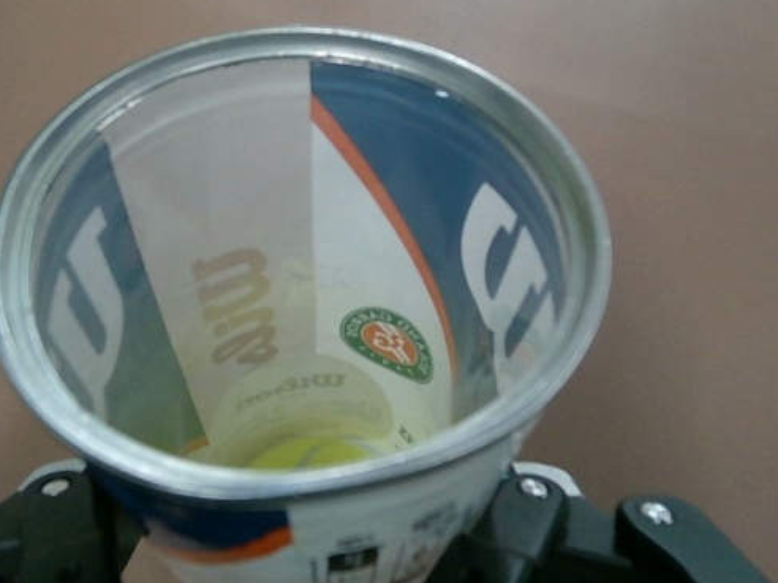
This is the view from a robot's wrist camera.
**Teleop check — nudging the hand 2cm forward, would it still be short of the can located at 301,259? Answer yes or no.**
no

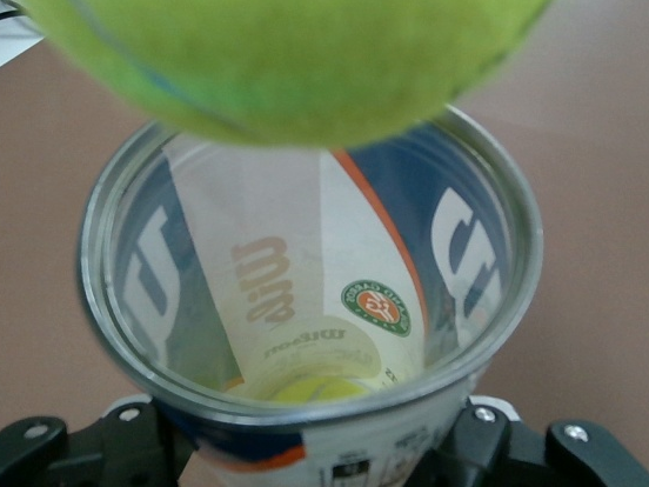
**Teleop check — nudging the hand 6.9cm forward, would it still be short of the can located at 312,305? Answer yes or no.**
no

